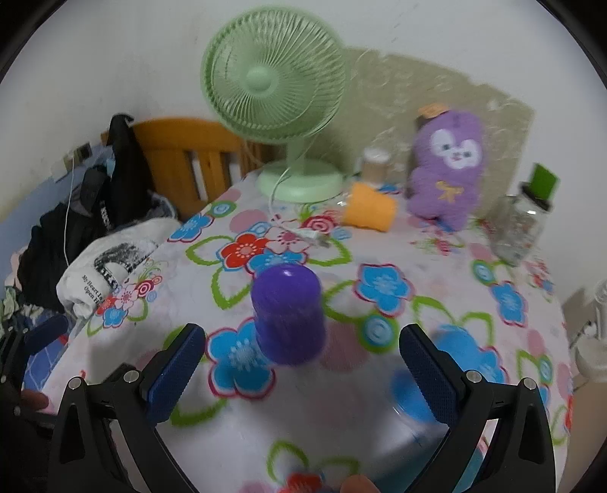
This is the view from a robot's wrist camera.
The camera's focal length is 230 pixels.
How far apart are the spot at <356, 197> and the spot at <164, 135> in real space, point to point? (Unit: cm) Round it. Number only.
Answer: 65
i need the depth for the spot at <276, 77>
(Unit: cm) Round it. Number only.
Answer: 22
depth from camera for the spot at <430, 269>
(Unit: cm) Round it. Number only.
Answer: 29
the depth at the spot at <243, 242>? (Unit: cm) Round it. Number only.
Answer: 32
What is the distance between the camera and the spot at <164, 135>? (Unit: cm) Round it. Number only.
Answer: 57
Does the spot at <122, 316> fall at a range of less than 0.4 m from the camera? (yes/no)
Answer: yes
